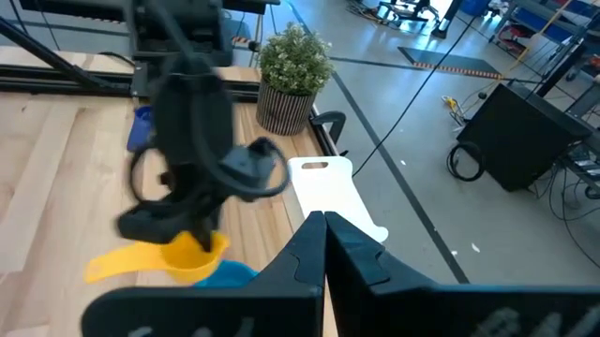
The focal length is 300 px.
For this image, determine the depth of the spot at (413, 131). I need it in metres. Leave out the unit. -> 2.57
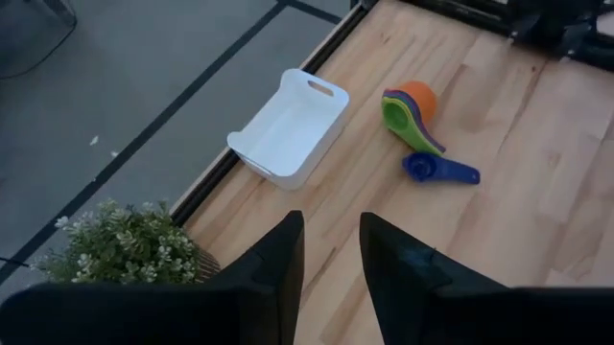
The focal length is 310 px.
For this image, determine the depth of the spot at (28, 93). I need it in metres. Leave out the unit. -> 1.94
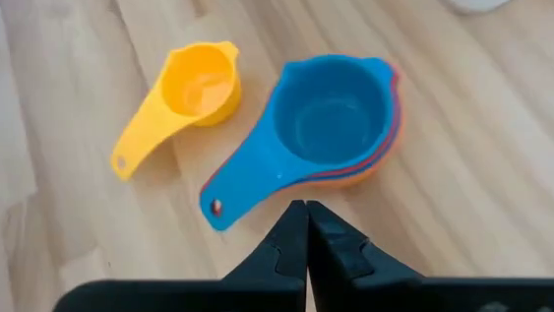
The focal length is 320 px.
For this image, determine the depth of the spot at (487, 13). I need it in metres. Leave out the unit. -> 0.25
